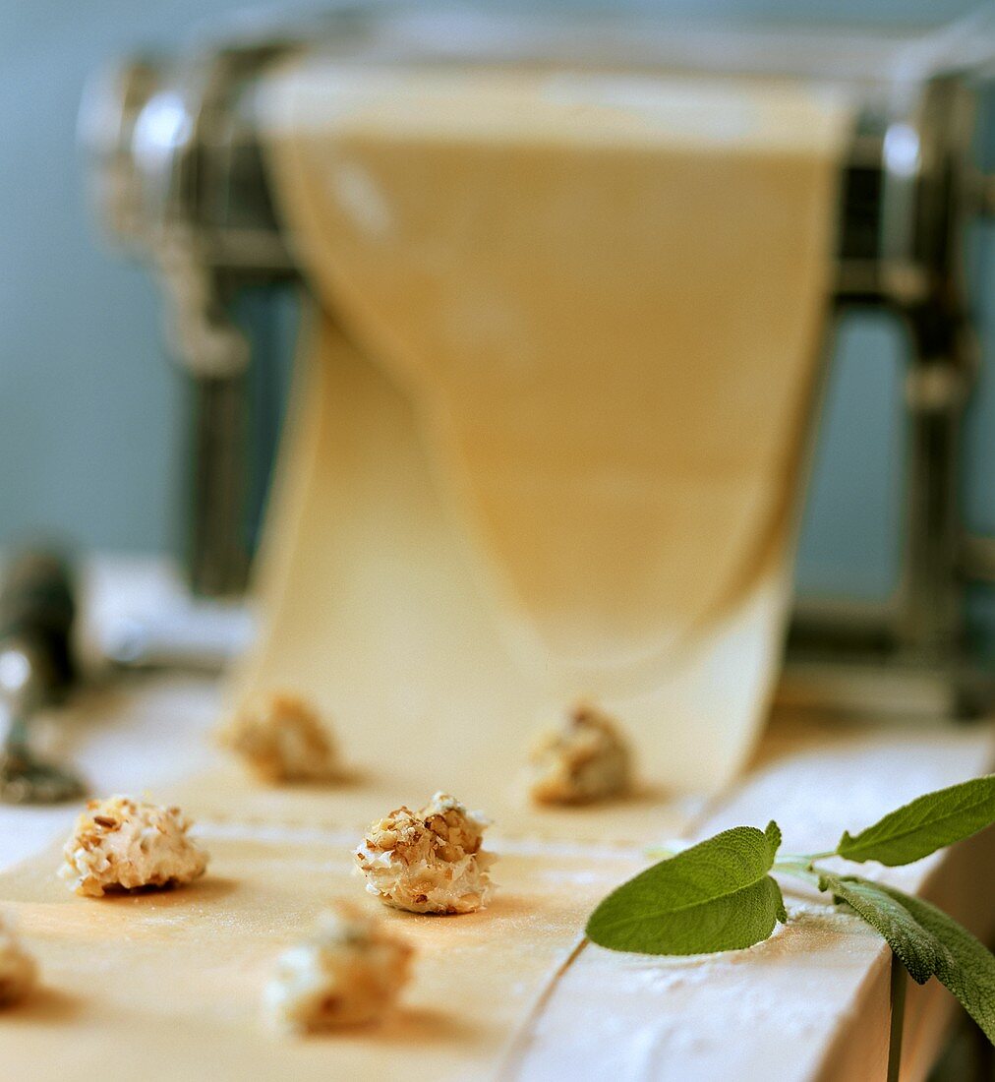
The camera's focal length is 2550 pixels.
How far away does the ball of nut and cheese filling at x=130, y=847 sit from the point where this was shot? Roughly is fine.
20 in
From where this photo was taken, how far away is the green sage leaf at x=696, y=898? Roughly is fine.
18 in
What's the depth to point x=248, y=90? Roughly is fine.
29 in
